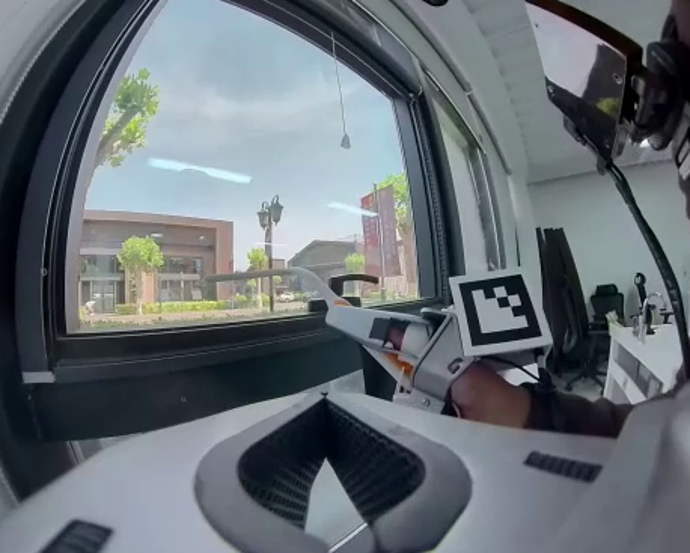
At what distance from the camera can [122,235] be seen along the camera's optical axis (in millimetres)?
206

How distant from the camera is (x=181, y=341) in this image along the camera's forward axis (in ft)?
0.651

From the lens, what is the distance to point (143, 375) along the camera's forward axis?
0.526 ft

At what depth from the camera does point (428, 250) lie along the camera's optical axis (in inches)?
27.17

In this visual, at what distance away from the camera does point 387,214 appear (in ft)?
2.032

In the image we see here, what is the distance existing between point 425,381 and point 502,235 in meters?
2.221

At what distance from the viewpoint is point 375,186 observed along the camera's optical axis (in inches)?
23.34

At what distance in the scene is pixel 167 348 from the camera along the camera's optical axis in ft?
0.614

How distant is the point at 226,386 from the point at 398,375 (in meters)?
0.191

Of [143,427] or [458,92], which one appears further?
[458,92]

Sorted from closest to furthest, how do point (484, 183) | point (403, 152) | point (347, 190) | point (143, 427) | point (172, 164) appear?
point (143, 427), point (172, 164), point (347, 190), point (403, 152), point (484, 183)

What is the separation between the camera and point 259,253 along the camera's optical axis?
1.132 feet

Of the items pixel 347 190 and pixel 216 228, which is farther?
pixel 347 190

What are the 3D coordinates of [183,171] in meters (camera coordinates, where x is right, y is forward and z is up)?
(-0.233, 0.267, 0.158)

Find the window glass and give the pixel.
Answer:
(247, 155)

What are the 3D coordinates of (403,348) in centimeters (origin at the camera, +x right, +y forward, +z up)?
(4.9, 18.5, -6.1)

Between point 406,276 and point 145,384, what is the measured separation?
0.630 m

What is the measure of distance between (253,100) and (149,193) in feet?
0.897
